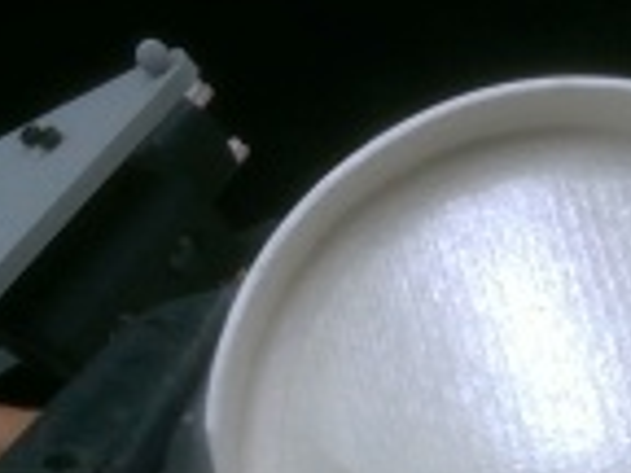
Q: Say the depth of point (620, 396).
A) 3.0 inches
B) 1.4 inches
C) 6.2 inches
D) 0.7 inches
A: A) 3.0 inches
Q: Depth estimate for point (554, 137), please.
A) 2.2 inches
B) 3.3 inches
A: B) 3.3 inches
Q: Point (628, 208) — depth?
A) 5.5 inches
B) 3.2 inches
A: B) 3.2 inches
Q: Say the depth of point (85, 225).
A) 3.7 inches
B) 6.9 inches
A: B) 6.9 inches
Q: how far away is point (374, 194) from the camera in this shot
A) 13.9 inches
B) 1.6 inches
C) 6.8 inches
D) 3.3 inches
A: D) 3.3 inches
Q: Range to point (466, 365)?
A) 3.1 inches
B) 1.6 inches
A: A) 3.1 inches
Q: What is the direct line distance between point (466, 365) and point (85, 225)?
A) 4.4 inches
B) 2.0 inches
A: A) 4.4 inches
